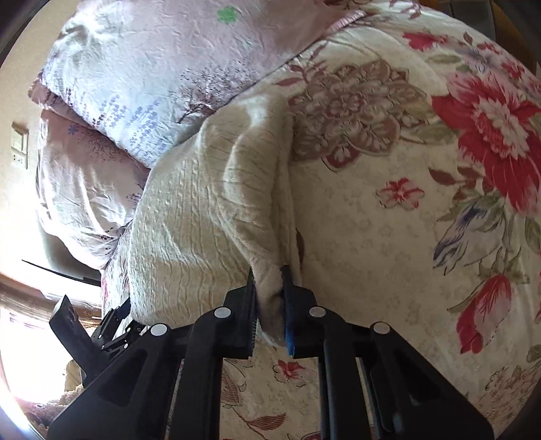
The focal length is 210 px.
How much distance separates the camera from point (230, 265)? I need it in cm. The depth is 13.6 cm.
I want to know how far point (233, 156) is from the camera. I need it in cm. It's roughly 14.6 cm from the lens.
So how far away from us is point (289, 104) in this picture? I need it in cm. 19.4 cm or so.
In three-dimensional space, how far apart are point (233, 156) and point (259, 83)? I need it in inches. 6.6 in or so.
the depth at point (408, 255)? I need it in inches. Depth: 3.6 in.
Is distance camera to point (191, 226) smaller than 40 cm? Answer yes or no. Yes
